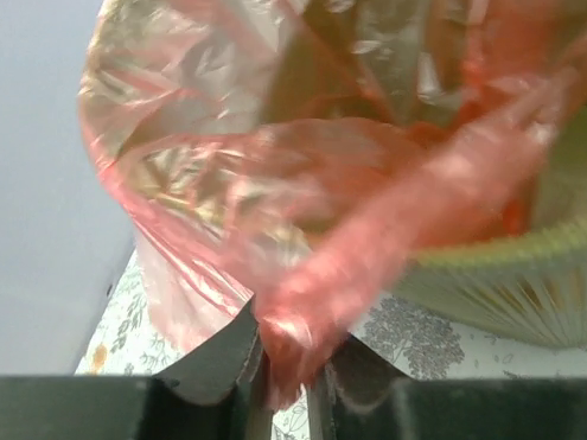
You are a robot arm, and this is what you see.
point (40, 53) camera distance = 521 mm.
depth of point (11, 228) = 533 mm.
closest to lens, point (579, 400) or point (249, 44) = Point (579, 400).
